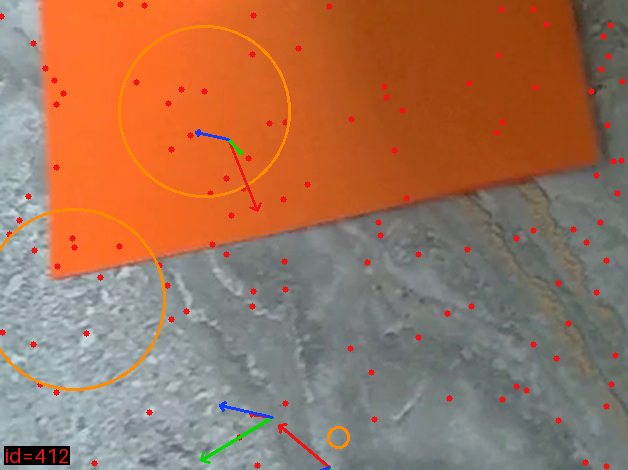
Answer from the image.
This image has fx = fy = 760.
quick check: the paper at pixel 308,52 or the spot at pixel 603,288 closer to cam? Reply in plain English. The spot at pixel 603,288 is the nearer one.
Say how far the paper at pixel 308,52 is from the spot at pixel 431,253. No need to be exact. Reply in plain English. It's about 34 mm.
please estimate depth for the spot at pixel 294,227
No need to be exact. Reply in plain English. I'd estimate 104 mm.
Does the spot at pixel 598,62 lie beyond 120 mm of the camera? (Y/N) N
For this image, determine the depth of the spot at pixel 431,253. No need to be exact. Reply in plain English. I'd estimate 92 mm.
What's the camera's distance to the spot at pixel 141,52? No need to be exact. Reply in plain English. Estimated at 123 mm.
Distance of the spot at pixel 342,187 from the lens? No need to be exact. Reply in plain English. About 100 mm from the camera.
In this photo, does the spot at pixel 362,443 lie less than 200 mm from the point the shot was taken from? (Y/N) Y
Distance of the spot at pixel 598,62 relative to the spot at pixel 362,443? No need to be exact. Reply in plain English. 54 mm
